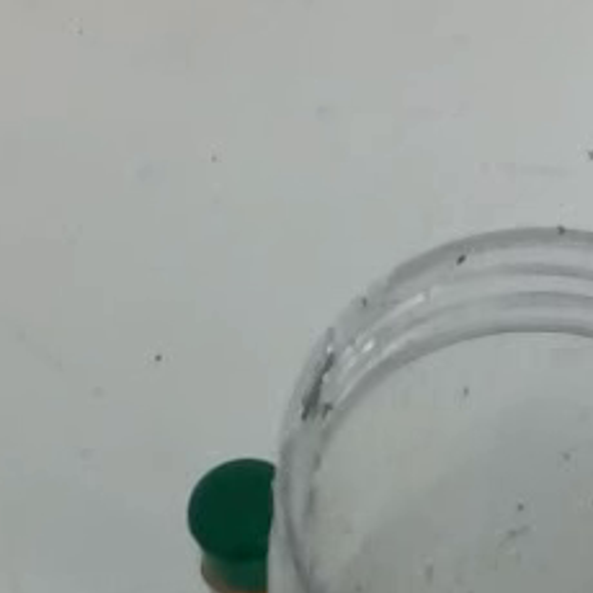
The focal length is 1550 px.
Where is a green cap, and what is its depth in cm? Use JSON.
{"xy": [230, 504], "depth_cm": 47.4}
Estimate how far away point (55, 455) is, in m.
0.620
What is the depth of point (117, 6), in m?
0.775
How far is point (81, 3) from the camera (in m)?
0.779
